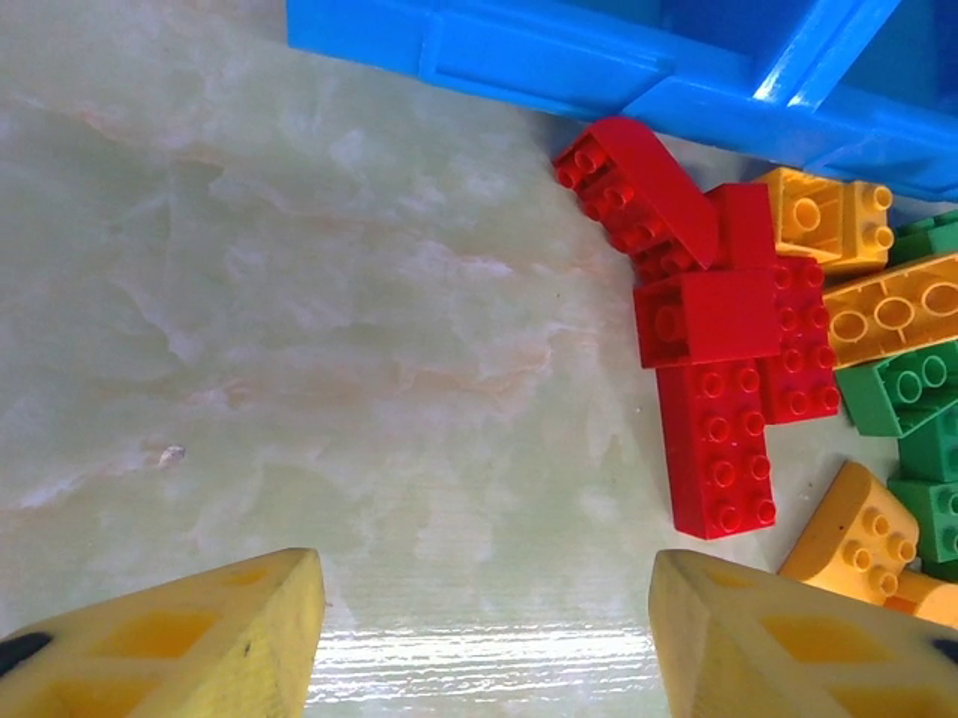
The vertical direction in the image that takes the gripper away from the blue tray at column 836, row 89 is down.
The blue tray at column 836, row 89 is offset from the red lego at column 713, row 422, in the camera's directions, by 3 centimeters right, 11 centimeters up and 2 centimeters back.
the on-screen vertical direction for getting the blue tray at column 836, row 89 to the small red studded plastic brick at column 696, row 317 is down
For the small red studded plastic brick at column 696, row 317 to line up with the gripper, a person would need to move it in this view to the left.
